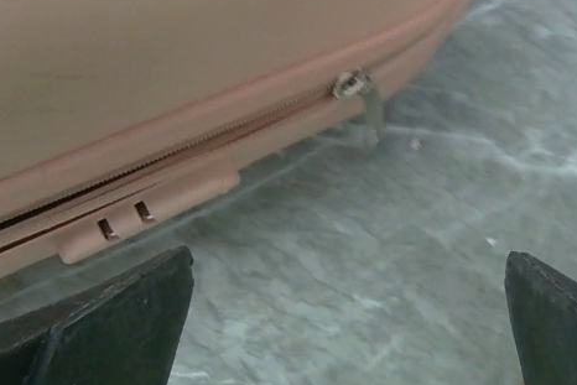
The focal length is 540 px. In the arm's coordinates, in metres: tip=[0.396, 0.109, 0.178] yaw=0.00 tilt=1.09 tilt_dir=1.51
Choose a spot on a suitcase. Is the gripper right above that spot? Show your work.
Suitcase: at (88, 53)
Going straight down, the gripper lands at: (323, 290)
Offset right in the picture ≈ -0.072 m
Offset up in the picture ≈ 0.057 m
Picture right, in the arm's axes = (cos(yaw), sin(yaw)) = (cos(0.00), sin(0.00)) = (1.000, 0.000)
Picture up, in the arm's axes = (-sin(yaw), cos(yaw)) = (0.000, 1.000)
Move = offset right × picture right + offset up × picture up = -0.072 × (1.000, 0.000) + 0.057 × (0.000, 1.000) = (-0.072, 0.057) m
Goal = tip + move = (0.396, 0.109) + (-0.072, 0.057) = (0.324, 0.166) m
Length of the move = √((-0.072)² + 0.057²) = 0.092 m
Lined up (within 0.02 m)? 0.092 ≥ 0.02, so no
